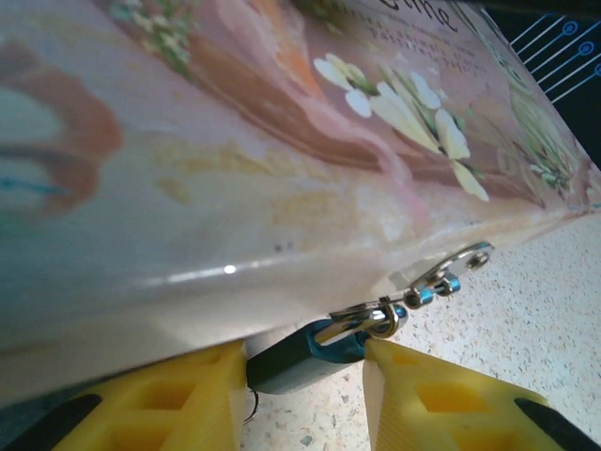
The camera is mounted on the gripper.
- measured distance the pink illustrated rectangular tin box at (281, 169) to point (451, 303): 17.6 centimeters
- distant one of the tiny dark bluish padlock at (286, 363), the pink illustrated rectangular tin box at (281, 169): The tiny dark bluish padlock
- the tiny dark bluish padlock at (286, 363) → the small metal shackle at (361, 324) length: 2.1 centimeters
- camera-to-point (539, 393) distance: 20.1 centimeters
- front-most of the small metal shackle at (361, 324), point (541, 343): The small metal shackle at (361, 324)
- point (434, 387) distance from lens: 7.0 centimeters
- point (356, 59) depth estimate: 6.5 centimeters
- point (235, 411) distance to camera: 7.7 centimeters
